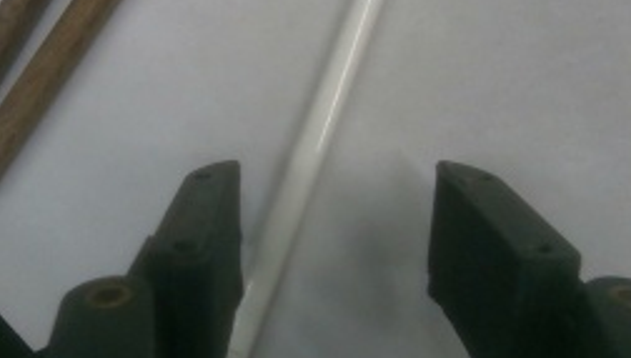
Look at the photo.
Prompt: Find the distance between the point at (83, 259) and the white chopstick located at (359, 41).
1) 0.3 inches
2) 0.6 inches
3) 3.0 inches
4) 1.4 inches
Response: 3

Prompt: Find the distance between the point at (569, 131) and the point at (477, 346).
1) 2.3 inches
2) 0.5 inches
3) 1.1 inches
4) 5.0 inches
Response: 1

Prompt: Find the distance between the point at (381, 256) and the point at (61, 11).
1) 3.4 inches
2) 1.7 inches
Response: 1

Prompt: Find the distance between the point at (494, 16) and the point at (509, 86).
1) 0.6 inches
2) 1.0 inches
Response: 1

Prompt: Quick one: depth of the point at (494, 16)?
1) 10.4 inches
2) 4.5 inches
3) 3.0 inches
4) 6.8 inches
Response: 2

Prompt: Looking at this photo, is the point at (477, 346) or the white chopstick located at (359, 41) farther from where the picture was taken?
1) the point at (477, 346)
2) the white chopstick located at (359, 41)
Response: 2

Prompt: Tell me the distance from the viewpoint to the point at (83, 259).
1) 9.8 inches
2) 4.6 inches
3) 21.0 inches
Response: 2

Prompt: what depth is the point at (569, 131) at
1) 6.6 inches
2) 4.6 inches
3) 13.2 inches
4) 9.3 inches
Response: 2

